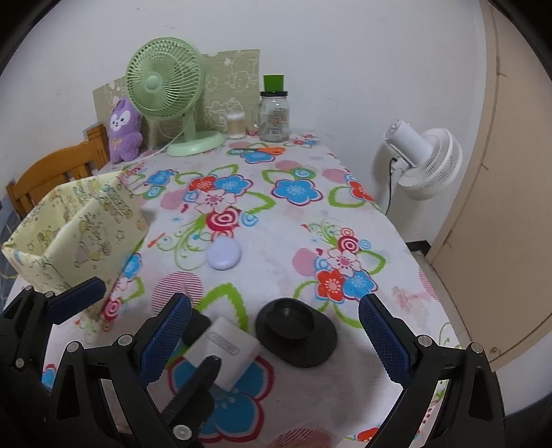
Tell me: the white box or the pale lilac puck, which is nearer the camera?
the white box

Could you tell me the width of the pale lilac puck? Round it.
0.04m

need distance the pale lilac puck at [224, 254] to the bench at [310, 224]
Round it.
0.12m

